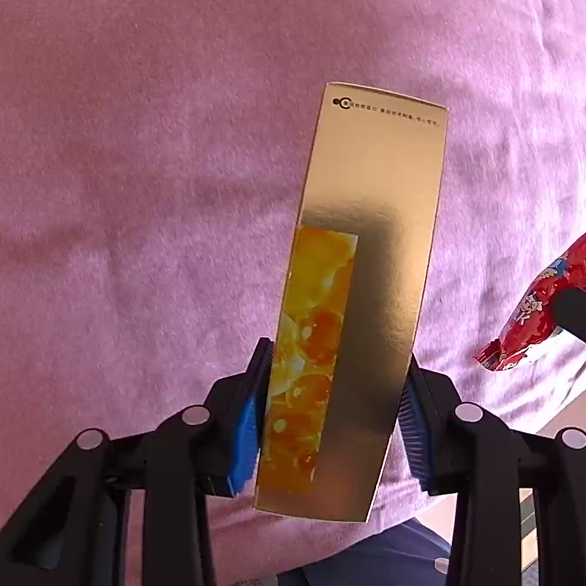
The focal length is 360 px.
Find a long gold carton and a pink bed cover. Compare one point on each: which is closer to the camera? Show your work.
Long gold carton: pixel (371, 240), depth ≈ 9.5 cm
Pink bed cover: pixel (93, 156), depth ≈ 14.9 cm
Comparison: 9.5 < 14.9
Closer: long gold carton
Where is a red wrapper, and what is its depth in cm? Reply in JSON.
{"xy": [575, 275], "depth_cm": 15.3}
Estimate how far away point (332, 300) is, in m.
0.094
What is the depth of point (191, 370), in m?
0.173
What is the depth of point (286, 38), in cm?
17.4
